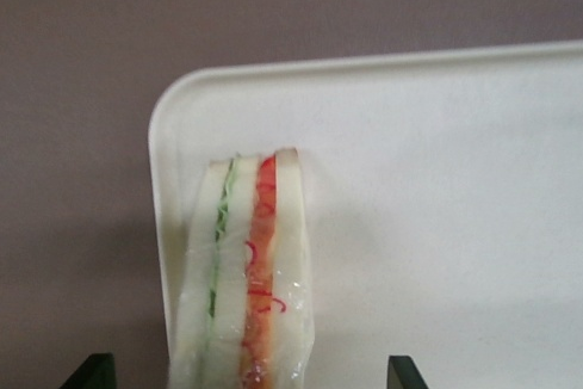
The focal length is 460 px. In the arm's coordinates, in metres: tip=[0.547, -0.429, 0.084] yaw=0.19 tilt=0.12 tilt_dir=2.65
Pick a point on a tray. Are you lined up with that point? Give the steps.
Tray: at (526, 196)
Going straight down, the gripper lands at: (255, 359)
Error right in the picture ≈ 0.124 m
Error up in the picture ≈ 0.053 m
Picture right, in the arm's axes = (cos(yaw), sin(yaw)) = (cos(0.19), sin(0.19)) = (0.982, 0.189)
Picture up, in the arm's axes = (-sin(yaw), cos(yaw)) = (-0.189, 0.982)
Move = error right · picture right + error up · picture up = 0.124 · (0.982, 0.189) + 0.053 · (-0.189, 0.982) = (0.112, 0.075) m
New position = tip + move = (0.547, -0.429) + (0.112, 0.075) = (0.659, -0.354) m
Length of the move = √(0.112² + 0.075²) = 0.135 m
Lined up (within 0.02 m)? 0.135 ≥ 0.02, so no
